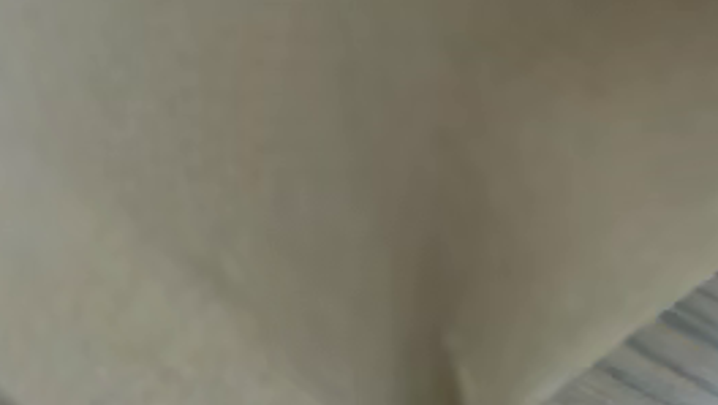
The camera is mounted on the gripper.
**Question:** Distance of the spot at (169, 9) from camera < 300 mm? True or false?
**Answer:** True

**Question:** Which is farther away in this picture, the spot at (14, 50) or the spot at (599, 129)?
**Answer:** The spot at (14, 50)

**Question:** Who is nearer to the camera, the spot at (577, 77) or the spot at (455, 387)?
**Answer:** The spot at (577, 77)

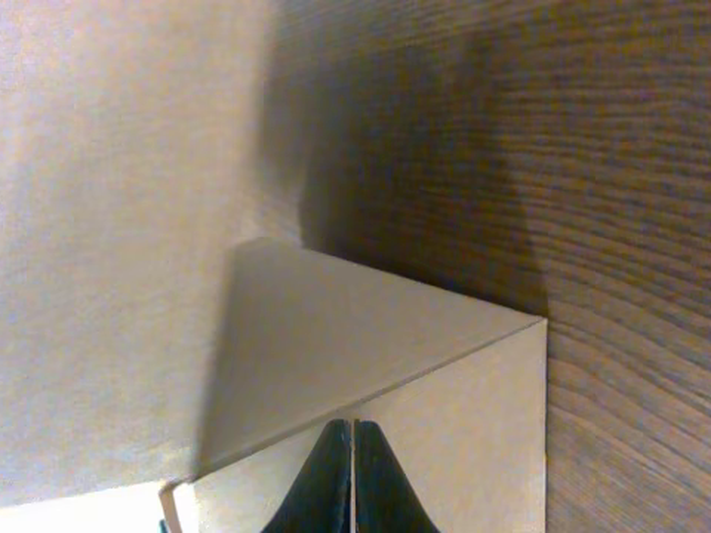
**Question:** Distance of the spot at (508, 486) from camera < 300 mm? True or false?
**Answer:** True

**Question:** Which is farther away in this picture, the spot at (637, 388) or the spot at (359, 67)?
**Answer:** The spot at (359, 67)

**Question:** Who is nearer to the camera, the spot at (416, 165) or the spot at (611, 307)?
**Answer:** The spot at (611, 307)

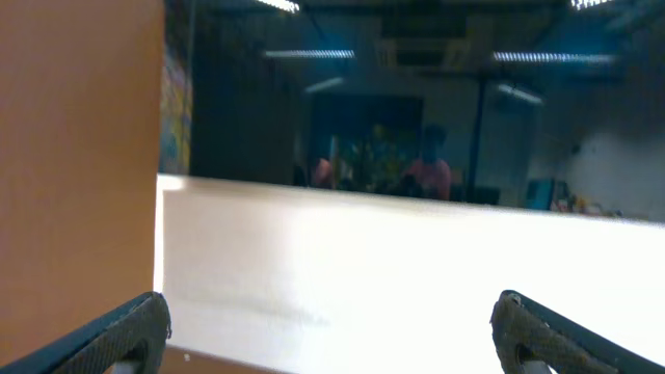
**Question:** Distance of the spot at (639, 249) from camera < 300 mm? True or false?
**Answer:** False

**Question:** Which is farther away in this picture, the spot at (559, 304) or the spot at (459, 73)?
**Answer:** The spot at (459, 73)

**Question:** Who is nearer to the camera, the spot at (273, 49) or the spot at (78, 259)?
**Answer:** The spot at (78, 259)

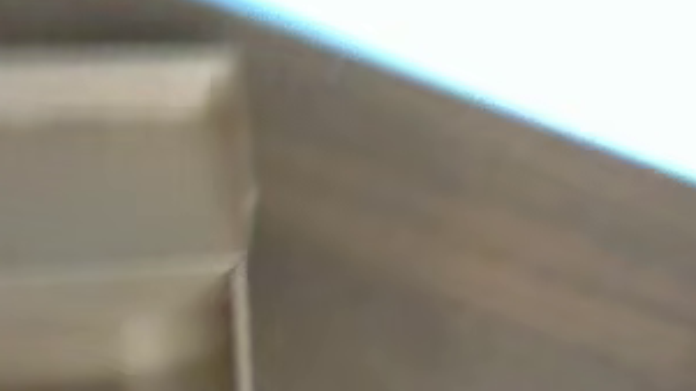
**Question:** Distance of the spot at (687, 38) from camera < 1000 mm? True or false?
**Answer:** True

